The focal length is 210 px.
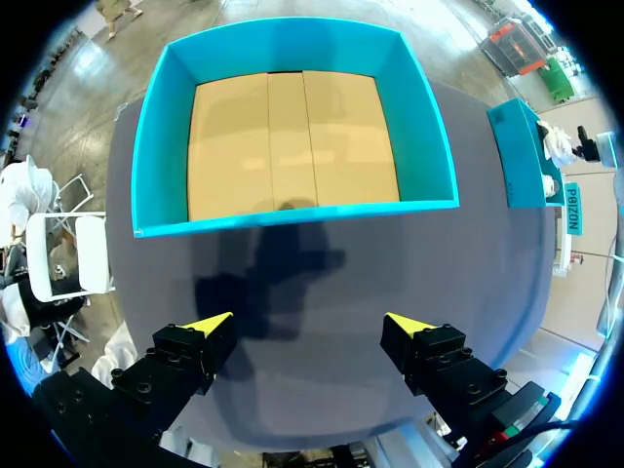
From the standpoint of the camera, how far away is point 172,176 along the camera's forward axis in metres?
0.241

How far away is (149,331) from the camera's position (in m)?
0.299

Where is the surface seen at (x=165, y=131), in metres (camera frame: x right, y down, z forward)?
(-0.198, -0.147, 0.201)

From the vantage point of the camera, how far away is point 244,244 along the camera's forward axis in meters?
0.312

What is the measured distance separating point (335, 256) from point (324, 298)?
2.85 inches

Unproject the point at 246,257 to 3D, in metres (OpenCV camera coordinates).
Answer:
(-0.101, 0.030, 0.313)

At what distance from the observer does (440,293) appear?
1.176 feet

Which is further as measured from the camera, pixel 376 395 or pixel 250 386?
pixel 376 395

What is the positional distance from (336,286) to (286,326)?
4.34 inches

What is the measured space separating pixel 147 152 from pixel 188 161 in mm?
120

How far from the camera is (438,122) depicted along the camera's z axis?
191mm

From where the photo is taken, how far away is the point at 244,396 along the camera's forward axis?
32.8cm

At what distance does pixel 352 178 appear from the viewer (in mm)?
320

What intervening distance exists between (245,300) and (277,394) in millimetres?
225

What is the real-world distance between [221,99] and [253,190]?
0.616 feet

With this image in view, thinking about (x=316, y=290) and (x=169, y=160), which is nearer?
(x=169, y=160)

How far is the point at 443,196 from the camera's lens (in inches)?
8.59

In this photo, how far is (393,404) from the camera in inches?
14.56

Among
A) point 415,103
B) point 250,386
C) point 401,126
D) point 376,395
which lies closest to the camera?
point 415,103

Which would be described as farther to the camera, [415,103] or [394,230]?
[394,230]

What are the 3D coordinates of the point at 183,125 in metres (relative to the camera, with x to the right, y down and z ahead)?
(-0.212, -0.190, 0.259)

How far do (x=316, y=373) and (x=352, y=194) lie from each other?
1.112 feet

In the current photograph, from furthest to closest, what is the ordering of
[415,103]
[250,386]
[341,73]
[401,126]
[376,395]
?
[376,395] → [250,386] → [341,73] → [401,126] → [415,103]
